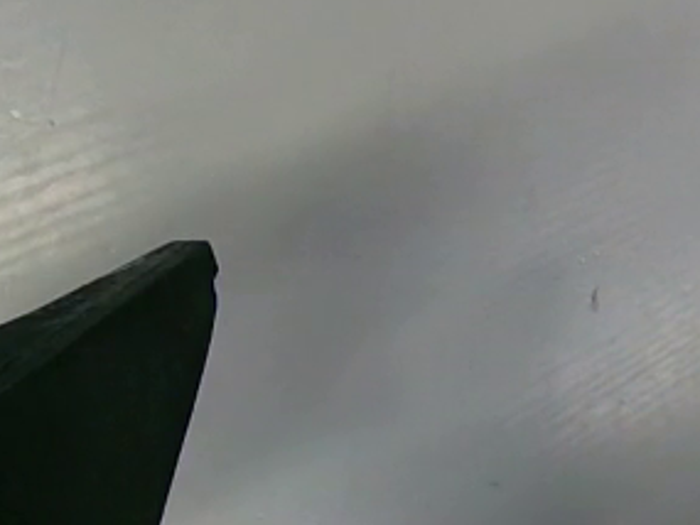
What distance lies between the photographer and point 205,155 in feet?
0.820

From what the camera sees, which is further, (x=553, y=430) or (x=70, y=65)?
(x=553, y=430)

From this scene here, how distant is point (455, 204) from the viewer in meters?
0.264

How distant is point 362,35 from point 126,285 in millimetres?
145

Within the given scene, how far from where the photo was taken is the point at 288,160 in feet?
0.834

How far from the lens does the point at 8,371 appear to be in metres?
0.101

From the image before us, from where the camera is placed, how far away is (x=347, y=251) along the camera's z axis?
0.847 feet

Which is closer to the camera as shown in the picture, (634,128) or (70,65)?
(70,65)

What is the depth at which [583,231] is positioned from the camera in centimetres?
27.2

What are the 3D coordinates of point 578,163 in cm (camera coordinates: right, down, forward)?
(6.6, -2.8, 27.1)

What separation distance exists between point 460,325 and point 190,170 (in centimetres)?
8.2

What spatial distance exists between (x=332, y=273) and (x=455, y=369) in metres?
0.043

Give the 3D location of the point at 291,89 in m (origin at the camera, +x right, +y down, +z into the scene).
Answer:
(-0.015, -0.045, 0.254)

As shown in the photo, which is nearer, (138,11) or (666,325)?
(138,11)

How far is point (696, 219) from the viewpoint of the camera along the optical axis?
0.279 meters

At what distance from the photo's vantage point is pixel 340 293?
258mm

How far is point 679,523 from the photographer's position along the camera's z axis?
281 mm

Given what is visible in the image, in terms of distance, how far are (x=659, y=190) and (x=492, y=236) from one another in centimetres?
5.5

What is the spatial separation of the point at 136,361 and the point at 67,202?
125mm

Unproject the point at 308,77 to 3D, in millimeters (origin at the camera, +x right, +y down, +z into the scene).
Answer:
(-11, -49, 255)

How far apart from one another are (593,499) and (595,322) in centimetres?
5.0
